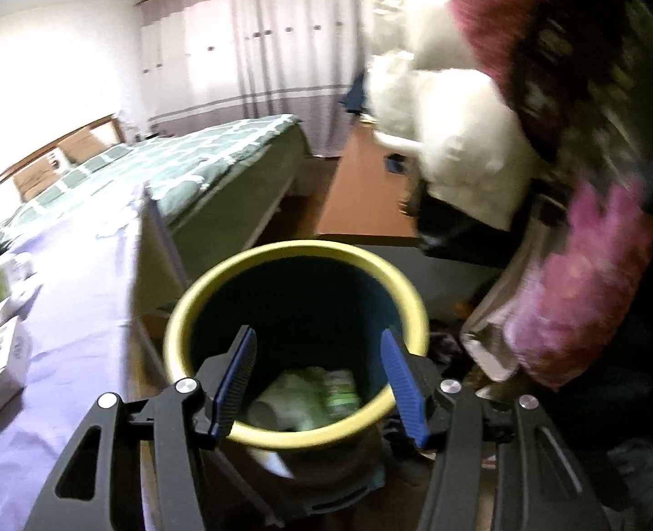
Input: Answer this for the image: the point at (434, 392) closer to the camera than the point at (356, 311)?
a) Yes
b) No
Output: a) Yes
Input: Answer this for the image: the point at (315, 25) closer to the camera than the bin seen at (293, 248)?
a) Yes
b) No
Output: b) No
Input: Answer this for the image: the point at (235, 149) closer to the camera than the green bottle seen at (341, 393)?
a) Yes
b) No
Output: b) No
